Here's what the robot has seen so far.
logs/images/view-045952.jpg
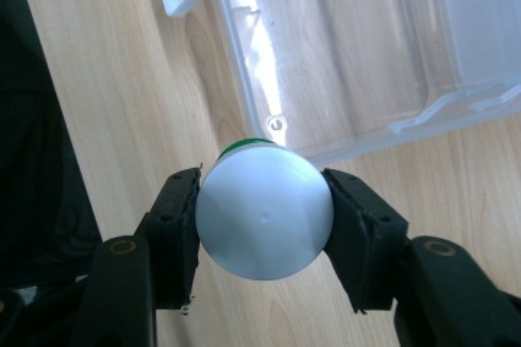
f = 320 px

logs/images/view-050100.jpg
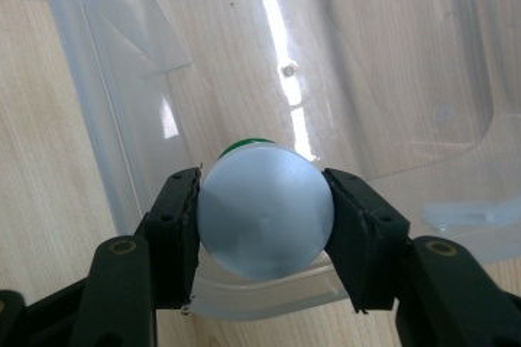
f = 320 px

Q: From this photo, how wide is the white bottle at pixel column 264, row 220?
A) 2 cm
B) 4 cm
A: B)
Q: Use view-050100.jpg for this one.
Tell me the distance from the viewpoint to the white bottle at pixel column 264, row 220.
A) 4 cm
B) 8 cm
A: B)
